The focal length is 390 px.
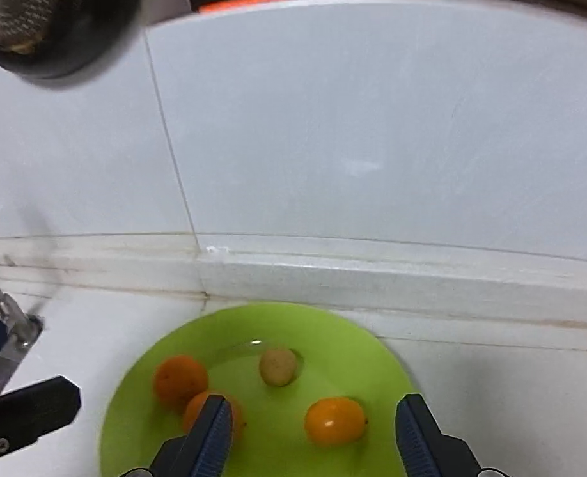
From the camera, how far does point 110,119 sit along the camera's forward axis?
0.292 m

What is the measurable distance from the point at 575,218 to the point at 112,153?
0.378 metres

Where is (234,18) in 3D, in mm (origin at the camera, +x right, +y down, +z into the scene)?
(-40, -146, 228)

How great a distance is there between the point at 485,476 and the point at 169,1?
0.334 metres

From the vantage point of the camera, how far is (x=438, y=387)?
9.98 inches

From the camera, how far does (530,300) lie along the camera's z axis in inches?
10.93

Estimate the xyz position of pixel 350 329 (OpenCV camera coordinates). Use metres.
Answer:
(0.042, 0.067, 0.283)

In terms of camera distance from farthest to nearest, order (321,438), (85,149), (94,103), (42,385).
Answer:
1. (85,149)
2. (94,103)
3. (321,438)
4. (42,385)

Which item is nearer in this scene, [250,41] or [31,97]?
[250,41]

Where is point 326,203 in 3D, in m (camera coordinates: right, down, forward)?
(0.024, -0.027, 0.295)

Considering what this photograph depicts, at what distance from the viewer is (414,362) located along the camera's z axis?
27.5cm

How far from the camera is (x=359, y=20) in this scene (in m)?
0.214

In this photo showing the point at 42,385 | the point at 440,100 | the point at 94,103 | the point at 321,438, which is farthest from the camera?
the point at 94,103

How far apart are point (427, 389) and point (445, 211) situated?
130mm

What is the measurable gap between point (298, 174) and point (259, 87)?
2.79 inches

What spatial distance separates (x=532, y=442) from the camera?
20.2 centimetres

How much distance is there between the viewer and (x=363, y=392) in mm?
244

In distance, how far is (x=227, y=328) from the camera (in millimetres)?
304

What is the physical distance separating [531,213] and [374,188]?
4.74 inches

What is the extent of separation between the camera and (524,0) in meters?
0.218

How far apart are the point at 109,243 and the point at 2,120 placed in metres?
0.183

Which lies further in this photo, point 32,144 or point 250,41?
point 32,144

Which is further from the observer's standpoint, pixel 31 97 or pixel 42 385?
pixel 31 97
